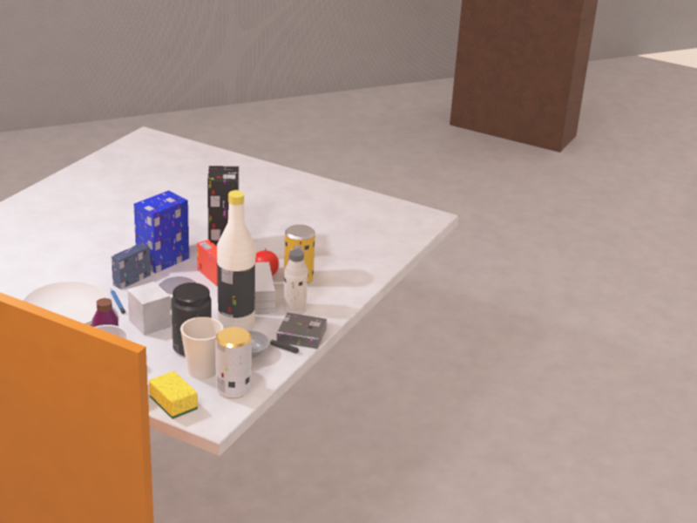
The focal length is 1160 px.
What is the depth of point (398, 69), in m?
5.764
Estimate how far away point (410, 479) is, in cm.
319.2
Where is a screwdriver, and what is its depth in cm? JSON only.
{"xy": [284, 346], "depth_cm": 232.2}
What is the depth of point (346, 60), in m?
5.616
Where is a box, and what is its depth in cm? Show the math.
Pixel: (301, 330)
Edge pixels: (280, 326), (323, 334)
Span in pixels = √((323 - 280)² + (334 - 326)²) = 44 px
True span ≈ 9.1 cm
Depth = focal length · true span / span in pixels = 1160 · 9.1 / 44 = 239.9 cm
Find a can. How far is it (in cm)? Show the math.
Pixel: (233, 362)
Edge pixels: (233, 327), (233, 397)
Span in pixels = 397 - 327 = 70 px
True span ≈ 13.3 cm
Depth = focal length · true span / span in pixels = 1160 · 13.3 / 70 = 220.4 cm
